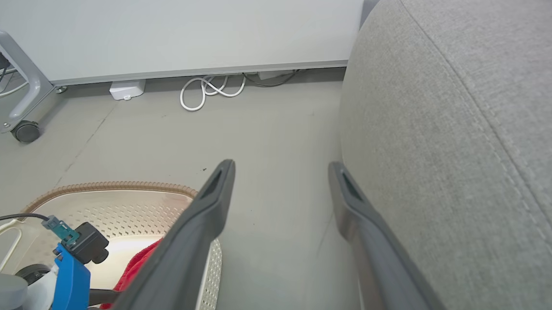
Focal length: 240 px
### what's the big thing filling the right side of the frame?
It's a piece of grey fabric-covered furniture, like a sofa or padded seat.

### distance from the basket @ (120,211) to the seat @ (484,105)?
About 0.467 m.

### does the surface at (81,195) sit closer to the lens than the caster @ (24,130) does
Return a boolean.
True

### Is the basket @ (120,211) less than 0.9 m away from where the picture was taken? Return a boolean.
True

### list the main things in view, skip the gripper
basket with items, grey upholstered furniture, white panel, white cable, caster wheel, grey floor

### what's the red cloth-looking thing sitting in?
the beige basket

### Give me the range from the camera to the seat @ (484,105).
About 0.130 m.

